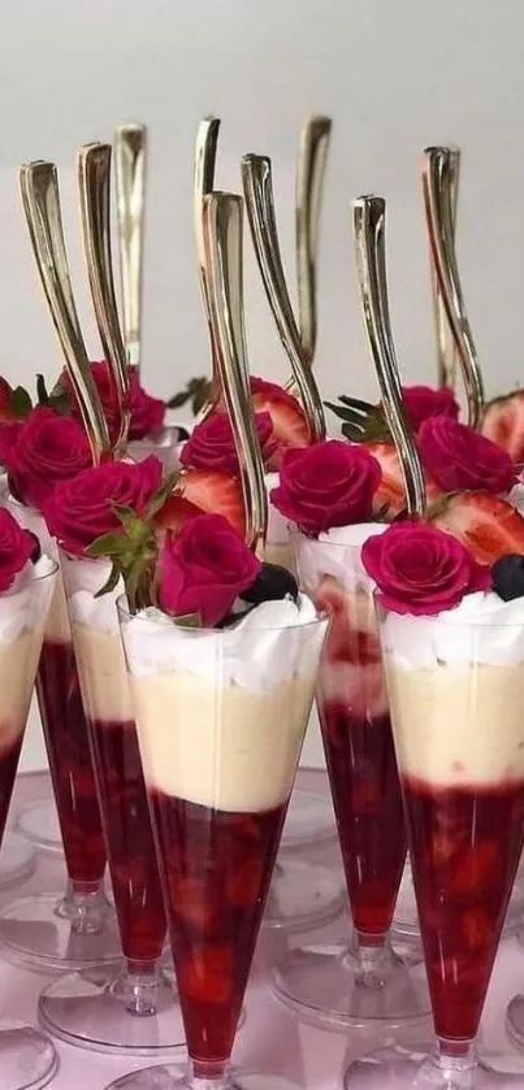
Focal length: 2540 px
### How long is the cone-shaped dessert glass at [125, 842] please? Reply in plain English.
At full length, the cone-shaped dessert glass at [125, 842] measures close to 14.5 cm.

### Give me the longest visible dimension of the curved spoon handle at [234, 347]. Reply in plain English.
A ruler laid along the curved spoon handle at [234, 347] would read about 10.2 cm.

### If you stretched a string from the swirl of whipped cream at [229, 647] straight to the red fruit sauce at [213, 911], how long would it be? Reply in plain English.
The direct distance between the swirl of whipped cream at [229, 647] and the red fruit sauce at [213, 911] works out to 8.0 cm.

